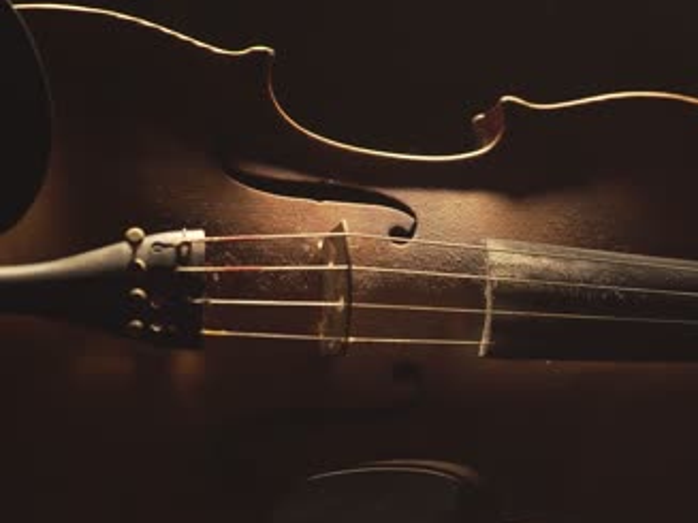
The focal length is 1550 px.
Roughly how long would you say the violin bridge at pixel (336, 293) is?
about 42 millimetres
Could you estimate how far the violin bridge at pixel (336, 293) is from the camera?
about 493 millimetres
